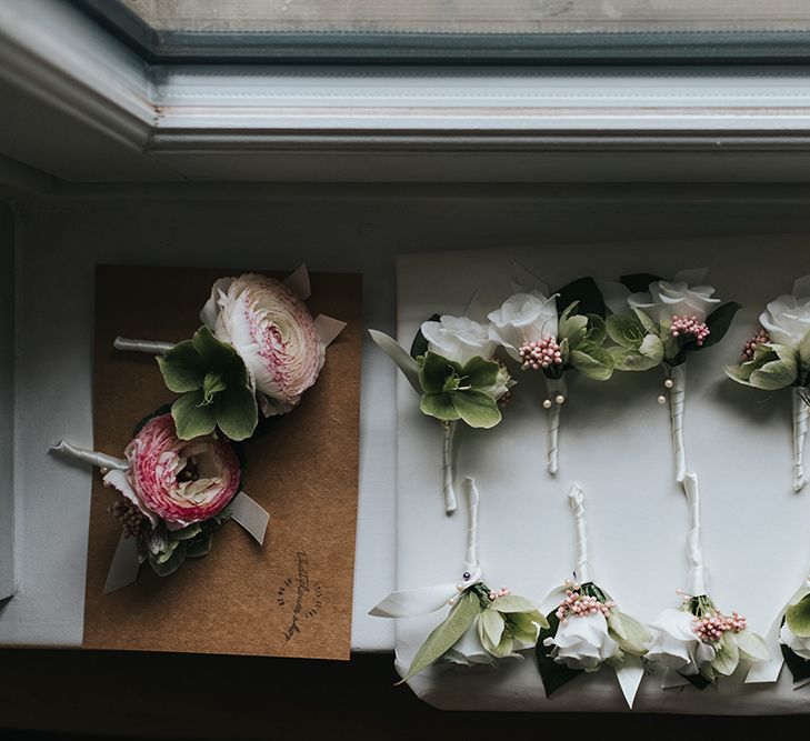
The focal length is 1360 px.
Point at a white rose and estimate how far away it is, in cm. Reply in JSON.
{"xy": [675, 301], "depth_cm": 69.9}
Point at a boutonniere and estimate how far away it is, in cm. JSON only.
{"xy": [242, 356], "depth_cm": 69.3}
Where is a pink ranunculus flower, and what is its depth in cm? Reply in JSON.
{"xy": [268, 337], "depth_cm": 70.1}
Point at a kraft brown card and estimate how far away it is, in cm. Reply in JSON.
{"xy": [273, 476], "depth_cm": 73.8}
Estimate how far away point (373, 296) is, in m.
0.745
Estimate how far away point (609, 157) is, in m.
0.671
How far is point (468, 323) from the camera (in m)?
0.716
